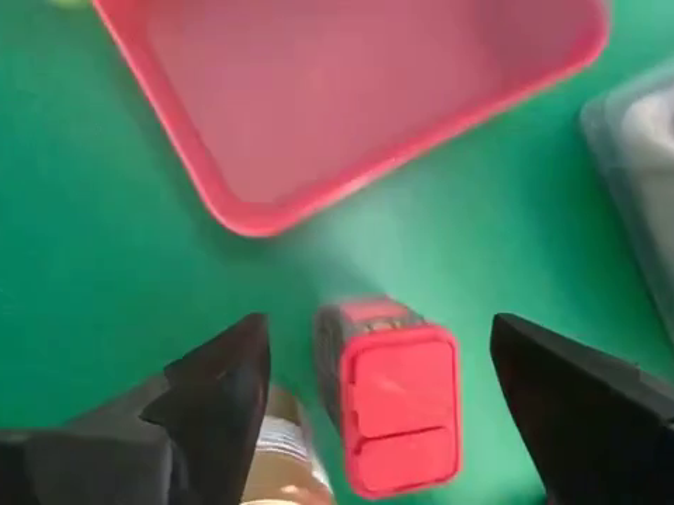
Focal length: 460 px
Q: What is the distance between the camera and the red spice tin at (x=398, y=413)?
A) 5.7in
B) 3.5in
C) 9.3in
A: A
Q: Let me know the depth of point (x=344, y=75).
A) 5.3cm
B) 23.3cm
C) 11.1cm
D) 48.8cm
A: B
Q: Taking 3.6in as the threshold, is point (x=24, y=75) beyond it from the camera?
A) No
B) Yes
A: B
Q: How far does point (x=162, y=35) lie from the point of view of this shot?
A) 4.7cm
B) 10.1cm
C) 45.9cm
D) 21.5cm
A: D
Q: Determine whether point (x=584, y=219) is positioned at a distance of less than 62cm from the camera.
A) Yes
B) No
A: A
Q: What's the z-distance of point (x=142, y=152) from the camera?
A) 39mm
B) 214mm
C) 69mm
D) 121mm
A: B
